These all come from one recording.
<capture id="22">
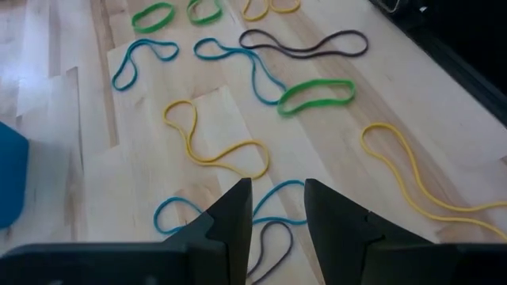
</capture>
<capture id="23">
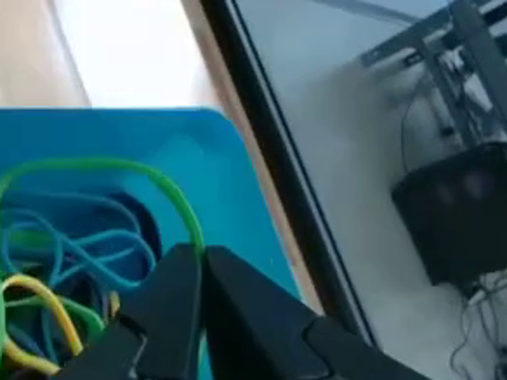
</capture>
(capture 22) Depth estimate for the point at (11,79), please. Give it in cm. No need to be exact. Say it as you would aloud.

thirty-six centimetres

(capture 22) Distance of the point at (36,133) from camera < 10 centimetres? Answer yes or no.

no

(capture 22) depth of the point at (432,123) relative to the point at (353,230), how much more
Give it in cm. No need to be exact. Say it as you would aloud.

fifteen centimetres

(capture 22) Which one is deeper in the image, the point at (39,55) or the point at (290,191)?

the point at (39,55)

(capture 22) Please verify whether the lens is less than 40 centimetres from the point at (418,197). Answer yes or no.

yes

